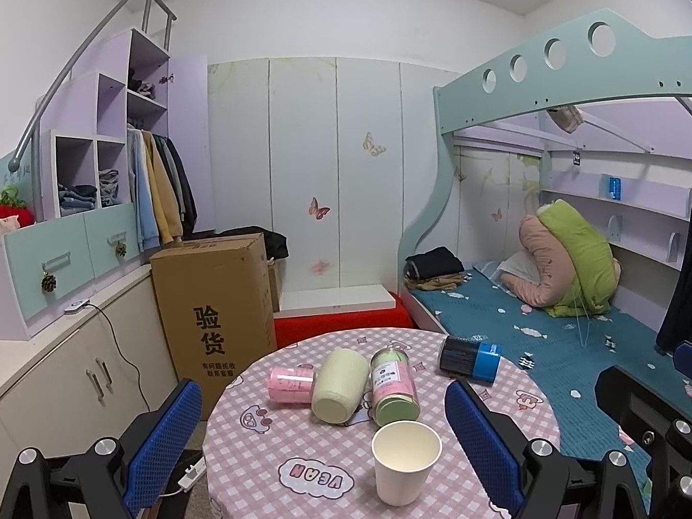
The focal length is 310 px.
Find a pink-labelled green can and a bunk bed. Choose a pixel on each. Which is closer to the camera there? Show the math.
Pink-labelled green can: at (393, 392), depth ≈ 41.5 cm
Bunk bed: at (553, 323), depth ≈ 124.1 cm
Depths: 41.5 < 124.1
Closer to the camera: pink-labelled green can
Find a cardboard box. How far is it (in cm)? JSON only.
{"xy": [213, 312], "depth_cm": 123.1}
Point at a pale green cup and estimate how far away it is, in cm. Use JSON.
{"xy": [341, 392], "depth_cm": 43.1}
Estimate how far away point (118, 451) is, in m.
0.063
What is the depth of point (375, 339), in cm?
69.4
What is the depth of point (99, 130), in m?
1.025
